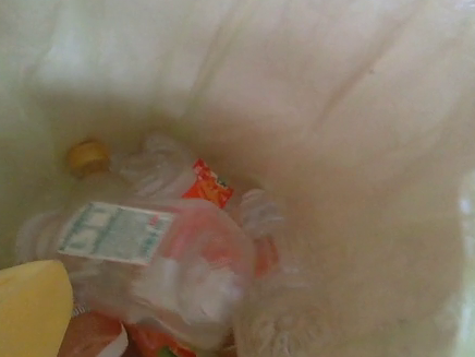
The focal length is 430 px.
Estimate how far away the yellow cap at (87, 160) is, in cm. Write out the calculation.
Actual size ≈ 2.6 cm
Edge pixels: (82, 142), (91, 174)
Size in pixels = √((91 − 82)² + (174 − 142)²) = 33 px
Distance = focal length × actual size / size in pixels = 430 × 2.6 / 33 = 33.9 cm
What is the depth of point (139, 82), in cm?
27.9
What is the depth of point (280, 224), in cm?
32.6
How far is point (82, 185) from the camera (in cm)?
33.6
